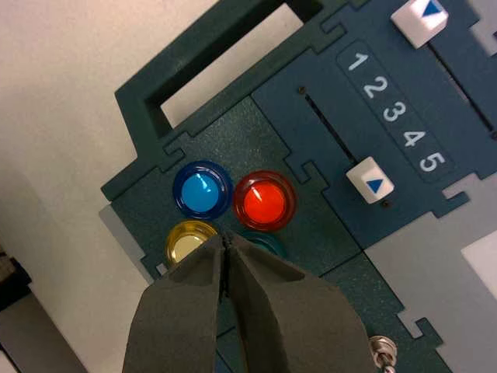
The blue button at column 199, row 192 has a width of 0.8 inches.
